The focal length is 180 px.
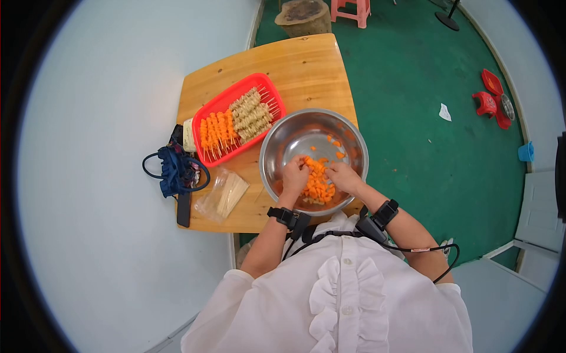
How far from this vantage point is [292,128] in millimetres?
490

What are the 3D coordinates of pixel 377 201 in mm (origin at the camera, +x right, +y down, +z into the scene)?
(169, 49, 343)

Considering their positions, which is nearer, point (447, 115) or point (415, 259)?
point (415, 259)

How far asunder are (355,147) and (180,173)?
56.7cm

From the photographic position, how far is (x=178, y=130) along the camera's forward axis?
618 millimetres

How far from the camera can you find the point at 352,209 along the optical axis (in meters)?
0.527

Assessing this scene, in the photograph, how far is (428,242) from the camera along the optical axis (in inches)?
10.74

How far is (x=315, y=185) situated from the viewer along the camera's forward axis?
53.9 cm

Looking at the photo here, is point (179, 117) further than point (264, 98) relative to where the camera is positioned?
Yes

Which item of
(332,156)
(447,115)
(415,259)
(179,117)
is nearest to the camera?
(415,259)

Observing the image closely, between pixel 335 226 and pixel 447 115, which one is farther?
pixel 447 115

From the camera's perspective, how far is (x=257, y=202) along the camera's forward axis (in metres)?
0.580

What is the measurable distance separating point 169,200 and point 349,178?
2.323 ft

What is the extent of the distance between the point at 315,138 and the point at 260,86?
0.269 m

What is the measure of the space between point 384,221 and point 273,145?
34.6 cm

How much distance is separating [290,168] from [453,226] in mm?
1524

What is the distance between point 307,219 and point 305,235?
4.0cm

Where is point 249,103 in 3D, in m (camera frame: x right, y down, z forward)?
(-0.148, -0.247, 0.549)

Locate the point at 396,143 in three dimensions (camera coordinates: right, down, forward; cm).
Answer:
(74.9, -25.0, 116.7)

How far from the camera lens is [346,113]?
543 mm

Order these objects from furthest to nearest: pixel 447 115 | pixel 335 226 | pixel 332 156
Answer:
pixel 447 115, pixel 332 156, pixel 335 226

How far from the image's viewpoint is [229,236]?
1.155 meters

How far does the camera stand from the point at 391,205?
0.327m
